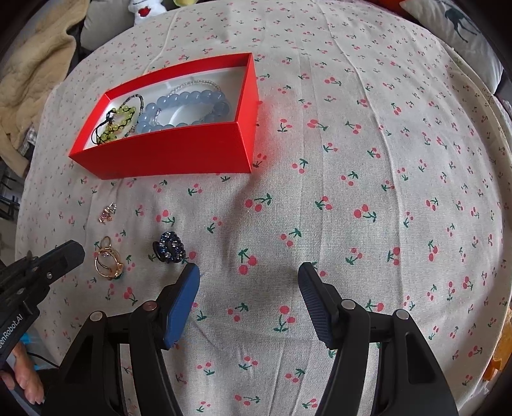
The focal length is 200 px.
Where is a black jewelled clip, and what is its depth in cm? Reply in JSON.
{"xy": [169, 249], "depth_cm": 13.2}
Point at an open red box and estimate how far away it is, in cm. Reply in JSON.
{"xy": [179, 153], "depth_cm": 12.9}
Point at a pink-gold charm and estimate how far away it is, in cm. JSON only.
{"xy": [108, 212], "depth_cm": 16.3}
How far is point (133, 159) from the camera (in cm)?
13.7
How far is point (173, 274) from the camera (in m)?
0.14
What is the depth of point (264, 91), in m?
0.17
